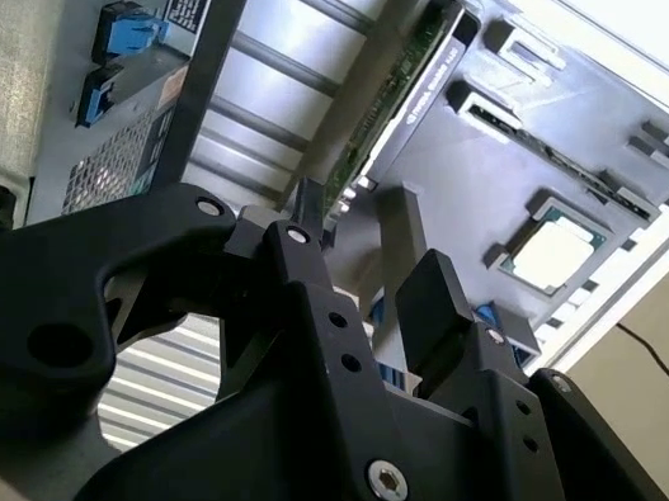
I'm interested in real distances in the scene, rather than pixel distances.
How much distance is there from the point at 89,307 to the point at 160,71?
19.3cm

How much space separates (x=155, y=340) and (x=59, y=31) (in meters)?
0.317

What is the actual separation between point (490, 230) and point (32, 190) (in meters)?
0.265

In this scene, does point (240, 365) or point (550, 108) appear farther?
point (550, 108)

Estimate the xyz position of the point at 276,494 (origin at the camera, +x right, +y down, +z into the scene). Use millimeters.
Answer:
(-7, 30, 62)

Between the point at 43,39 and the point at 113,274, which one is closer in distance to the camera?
the point at 113,274

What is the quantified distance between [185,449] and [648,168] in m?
0.331

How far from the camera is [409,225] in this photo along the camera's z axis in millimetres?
274

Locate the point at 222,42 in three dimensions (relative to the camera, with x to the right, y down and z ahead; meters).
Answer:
(-0.059, -0.110, 0.267)

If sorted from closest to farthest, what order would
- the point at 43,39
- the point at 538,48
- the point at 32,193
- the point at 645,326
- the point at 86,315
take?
the point at 86,315, the point at 43,39, the point at 32,193, the point at 538,48, the point at 645,326

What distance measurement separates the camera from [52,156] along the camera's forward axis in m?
0.150

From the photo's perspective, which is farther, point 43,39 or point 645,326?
point 645,326

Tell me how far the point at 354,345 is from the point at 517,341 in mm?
279

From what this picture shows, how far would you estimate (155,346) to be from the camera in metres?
0.407

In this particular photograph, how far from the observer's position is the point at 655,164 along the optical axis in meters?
0.302

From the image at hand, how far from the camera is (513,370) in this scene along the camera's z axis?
111 millimetres

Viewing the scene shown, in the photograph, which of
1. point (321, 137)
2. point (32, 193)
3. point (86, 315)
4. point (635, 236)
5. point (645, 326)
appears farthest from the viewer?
point (645, 326)

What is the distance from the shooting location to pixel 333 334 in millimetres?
82

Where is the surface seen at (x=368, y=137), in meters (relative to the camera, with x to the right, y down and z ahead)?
(0.016, -0.054, 0.239)

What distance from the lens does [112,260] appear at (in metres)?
0.080

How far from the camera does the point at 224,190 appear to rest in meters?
0.332

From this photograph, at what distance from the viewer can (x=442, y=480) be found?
74mm

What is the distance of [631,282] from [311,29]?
0.929ft
